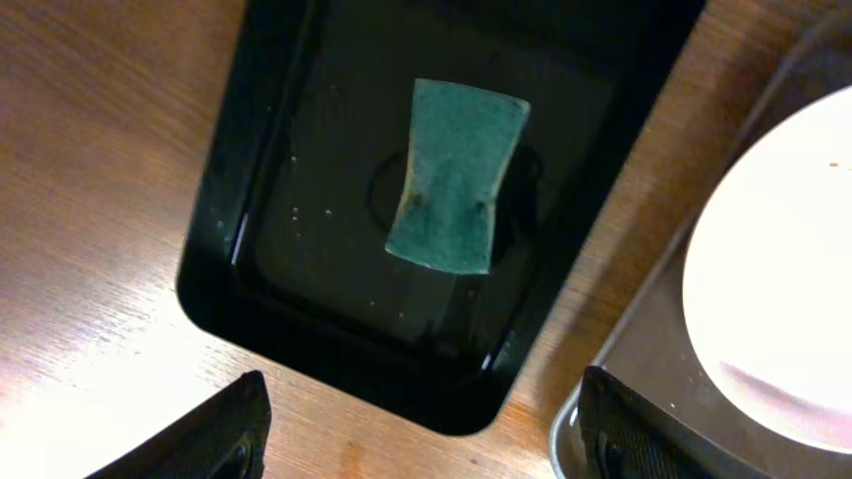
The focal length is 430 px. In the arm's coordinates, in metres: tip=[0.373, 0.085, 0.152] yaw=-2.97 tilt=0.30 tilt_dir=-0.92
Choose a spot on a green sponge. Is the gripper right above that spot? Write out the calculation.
Green sponge: at (455, 176)
Where the gripper would land: (461, 261)
Offset right in the image ≈ -0.004 m
Offset up in the image ≈ 0.043 m
Image right, in the arm's axes = (cos(yaw), sin(yaw)) = (cos(-2.97), sin(-2.97)) = (-0.985, -0.171)
Image up, in the arm's axes = (-sin(yaw), cos(yaw)) = (0.171, -0.985)
Move = offset right · image right + offset up · image up = -0.004 · (-0.985, -0.171) + 0.043 · (0.171, -0.985) = (0.011, -0.042) m
Target = tip + move = (0.373, 0.085) + (0.011, -0.042) = (0.384, 0.043) m
Distance to move = √(0.011² + (-0.042)²) = 0.043 m
Lined up (within 0.02 m)? 0.043 ≥ 0.02, so no
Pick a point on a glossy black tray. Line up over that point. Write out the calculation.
Glossy black tray: at (220, 240)
Where the gripper would land: (461, 261)
Offset right in the image ≈ -0.142 m
Offset up in the image ≈ 0.002 m
Image right, in the arm's axes = (cos(yaw), sin(yaw)) = (cos(-2.97), sin(-2.97)) = (-0.985, -0.171)
Image up, in the arm's axes = (-sin(yaw), cos(yaw)) = (0.171, -0.985)
Move = offset right · image right + offset up · image up = -0.142 · (-0.985, -0.171) + 0.002 · (0.171, -0.985) = (0.140, 0.022) m
Target = tip + move = (0.373, 0.085) + (0.140, 0.022) = (0.513, 0.107) m
Distance to move = √(0.140² + 0.022²) = 0.142 m
Lined up already (within 0.02 m)? 0.142 ≥ 0.02, so no
